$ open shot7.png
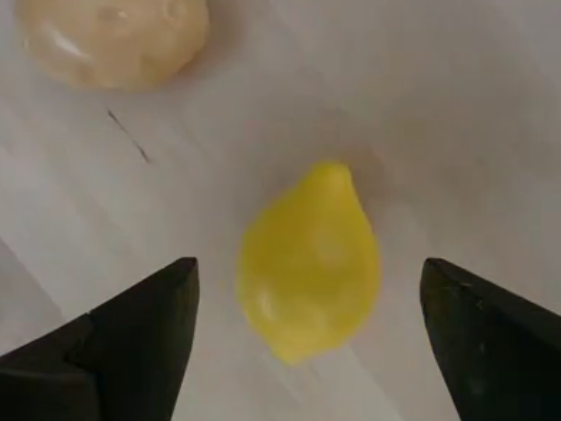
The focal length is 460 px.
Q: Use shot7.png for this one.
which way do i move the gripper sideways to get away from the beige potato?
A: right
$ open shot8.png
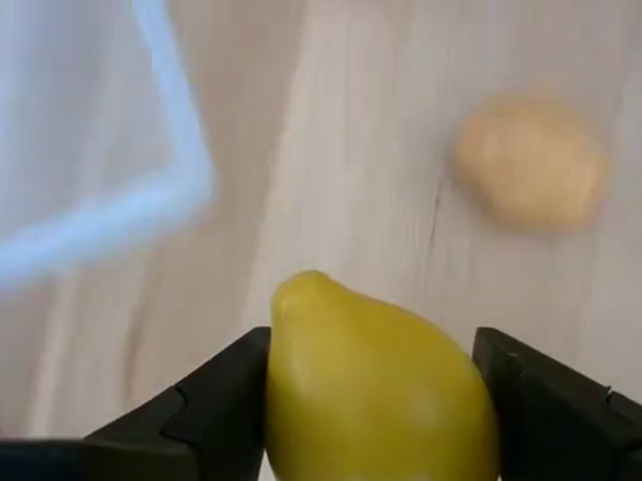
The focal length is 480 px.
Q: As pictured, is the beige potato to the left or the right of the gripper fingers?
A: right
